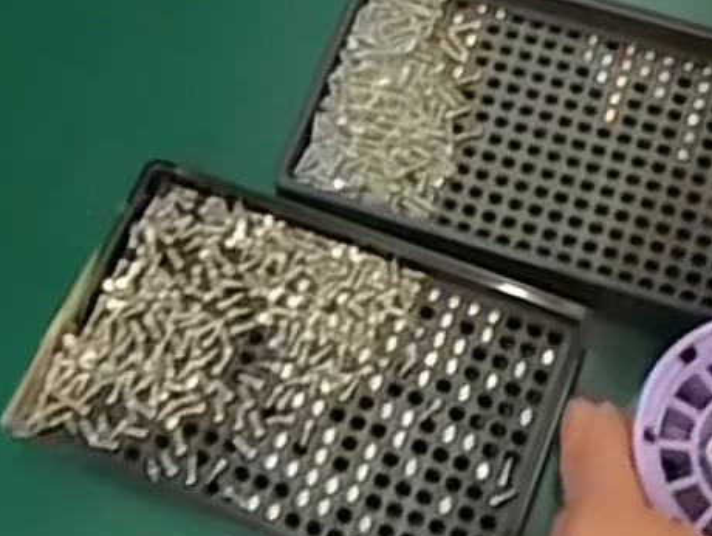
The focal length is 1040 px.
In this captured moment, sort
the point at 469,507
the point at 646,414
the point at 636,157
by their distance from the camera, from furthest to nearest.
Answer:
the point at 636,157 > the point at 469,507 > the point at 646,414

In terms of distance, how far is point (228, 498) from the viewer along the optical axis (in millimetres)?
282

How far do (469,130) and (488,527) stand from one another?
117mm

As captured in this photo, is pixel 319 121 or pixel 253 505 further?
pixel 319 121

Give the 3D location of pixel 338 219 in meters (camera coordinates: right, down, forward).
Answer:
(-0.005, -0.014, 0.299)

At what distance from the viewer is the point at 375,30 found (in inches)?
12.72

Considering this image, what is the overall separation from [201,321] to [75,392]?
40mm

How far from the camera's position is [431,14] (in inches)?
12.93

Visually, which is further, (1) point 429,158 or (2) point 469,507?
(1) point 429,158

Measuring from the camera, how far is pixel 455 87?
0.319 metres

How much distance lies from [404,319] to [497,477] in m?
0.051

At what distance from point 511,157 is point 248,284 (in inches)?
3.41

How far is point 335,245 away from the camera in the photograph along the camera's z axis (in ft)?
0.987

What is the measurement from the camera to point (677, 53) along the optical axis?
1.040ft

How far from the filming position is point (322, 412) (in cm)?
28.7

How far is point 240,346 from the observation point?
29.6 cm

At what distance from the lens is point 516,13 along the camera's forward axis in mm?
327

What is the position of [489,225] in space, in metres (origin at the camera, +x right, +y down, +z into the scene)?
(0.039, -0.012, 0.304)

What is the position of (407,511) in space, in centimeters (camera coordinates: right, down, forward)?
(1.4, 6.5, 27.7)

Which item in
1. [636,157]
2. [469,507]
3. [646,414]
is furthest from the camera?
[636,157]

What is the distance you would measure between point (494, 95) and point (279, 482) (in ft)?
0.433

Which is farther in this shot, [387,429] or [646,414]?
[387,429]

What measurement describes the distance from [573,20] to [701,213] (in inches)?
2.89
